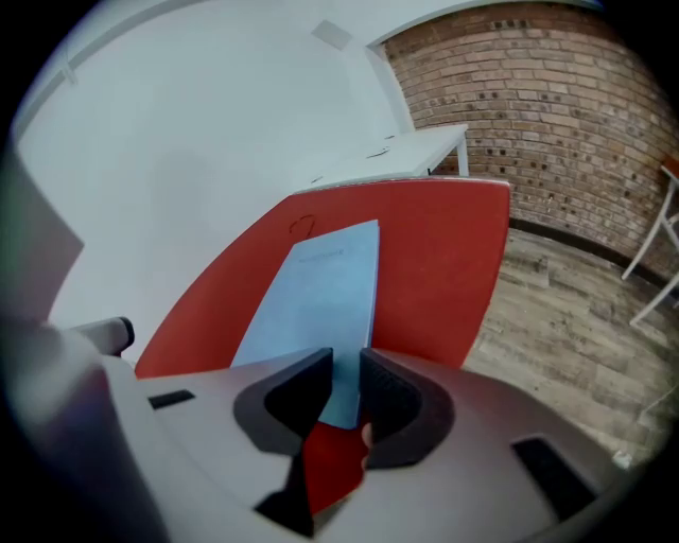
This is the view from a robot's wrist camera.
Compared with point (301, 179), is the notebook at (317, 297) closer to the camera? Answer yes or no.
yes

Estimate depth: point (449, 351). Answer in a sentence.
Point (449, 351) sits about 0.091 m away.

Compute the depth of point (251, 137) in camera coordinates. Answer in a sentence.
Point (251, 137) sits about 0.529 m away.

What's the distance from my viewpoint to point (454, 358)? Tell me briefly.
Roughly 0.087 m from the viewpoint.

How much distance separates the camera from point (338, 418)? Tell me briefly.
Somewhere near 0.095 m.

What is the distance between the camera and point (401, 153)? Tell me briefly.
Close to 0.459 m.

